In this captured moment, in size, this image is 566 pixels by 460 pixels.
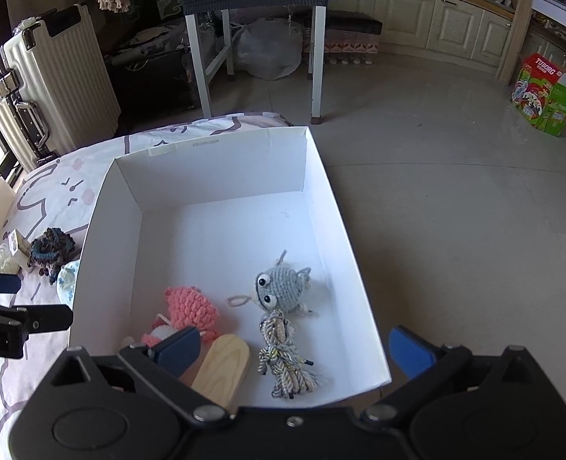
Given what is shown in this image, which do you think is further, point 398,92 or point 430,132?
point 398,92

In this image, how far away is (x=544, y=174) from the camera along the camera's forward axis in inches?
30.29

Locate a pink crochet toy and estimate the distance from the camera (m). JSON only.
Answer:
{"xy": [191, 303], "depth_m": 0.289}

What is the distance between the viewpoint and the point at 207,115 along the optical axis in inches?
33.74

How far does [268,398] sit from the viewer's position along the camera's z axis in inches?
10.64

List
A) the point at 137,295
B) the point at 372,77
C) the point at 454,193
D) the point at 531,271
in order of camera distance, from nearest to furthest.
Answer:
the point at 137,295, the point at 531,271, the point at 454,193, the point at 372,77

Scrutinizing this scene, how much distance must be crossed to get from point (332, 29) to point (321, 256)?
45.26 inches

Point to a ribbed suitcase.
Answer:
(46,88)

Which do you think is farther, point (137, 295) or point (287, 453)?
point (137, 295)

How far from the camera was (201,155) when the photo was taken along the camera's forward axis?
37.0 cm

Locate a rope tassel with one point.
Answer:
(285, 357)

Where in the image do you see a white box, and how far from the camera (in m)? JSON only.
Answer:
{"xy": [212, 168], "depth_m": 0.390}

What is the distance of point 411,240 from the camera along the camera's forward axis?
59.4 centimetres

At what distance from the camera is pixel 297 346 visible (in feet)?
1.003

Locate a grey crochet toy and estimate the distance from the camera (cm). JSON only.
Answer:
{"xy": [281, 284], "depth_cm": 29.9}

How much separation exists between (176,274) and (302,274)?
169 millimetres

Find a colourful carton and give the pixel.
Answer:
(548, 97)

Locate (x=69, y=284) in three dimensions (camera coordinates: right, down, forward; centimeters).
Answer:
(-30.2, 6.9, 32.7)

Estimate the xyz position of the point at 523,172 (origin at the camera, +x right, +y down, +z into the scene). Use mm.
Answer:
(840, -227, 762)

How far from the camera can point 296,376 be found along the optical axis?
0.839ft

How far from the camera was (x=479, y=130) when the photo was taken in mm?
899

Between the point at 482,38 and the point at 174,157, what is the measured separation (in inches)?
76.22

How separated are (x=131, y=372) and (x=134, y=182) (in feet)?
1.207
